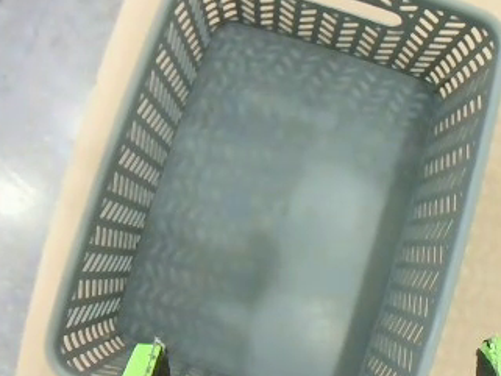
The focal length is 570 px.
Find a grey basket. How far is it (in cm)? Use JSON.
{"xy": [278, 211], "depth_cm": 45.1}
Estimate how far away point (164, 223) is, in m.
0.443
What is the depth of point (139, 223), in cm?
43.0
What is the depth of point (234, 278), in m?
0.441
